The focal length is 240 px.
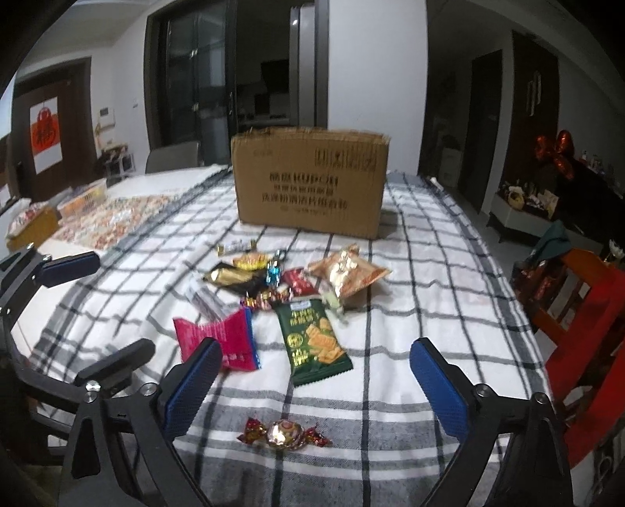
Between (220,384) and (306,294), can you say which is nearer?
(220,384)

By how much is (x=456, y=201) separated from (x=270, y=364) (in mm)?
3186

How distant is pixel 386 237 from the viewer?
1.232 ft

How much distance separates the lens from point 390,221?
42.0cm

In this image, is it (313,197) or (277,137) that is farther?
(313,197)

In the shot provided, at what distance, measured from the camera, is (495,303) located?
9.83 inches

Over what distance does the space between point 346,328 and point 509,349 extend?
0.631 ft

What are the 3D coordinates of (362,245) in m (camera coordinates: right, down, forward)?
(0.069, -0.035, 0.354)

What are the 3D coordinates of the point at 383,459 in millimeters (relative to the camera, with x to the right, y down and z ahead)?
(49, 139, 129)

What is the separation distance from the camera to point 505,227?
5.821 feet

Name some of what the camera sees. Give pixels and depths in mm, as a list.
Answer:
- grey chair (172, 156): 870 mm
- green cracker packet (313, 343): 207 mm
- checked tablecloth (410, 296): 266 mm
- open cardboard box (311, 181): 328 mm
- gold-and-black bar (231, 278): 276 mm
- wrapped red-gold candy (283, 431): 138 mm

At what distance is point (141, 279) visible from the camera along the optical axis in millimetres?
288

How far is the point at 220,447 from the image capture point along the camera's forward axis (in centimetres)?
13.4

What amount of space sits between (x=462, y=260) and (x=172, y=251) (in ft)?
1.520

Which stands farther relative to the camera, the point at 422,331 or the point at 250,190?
the point at 250,190

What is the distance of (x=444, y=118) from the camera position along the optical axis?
8.748ft

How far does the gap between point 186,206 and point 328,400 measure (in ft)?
1.710

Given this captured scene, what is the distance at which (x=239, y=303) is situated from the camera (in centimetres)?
25.8
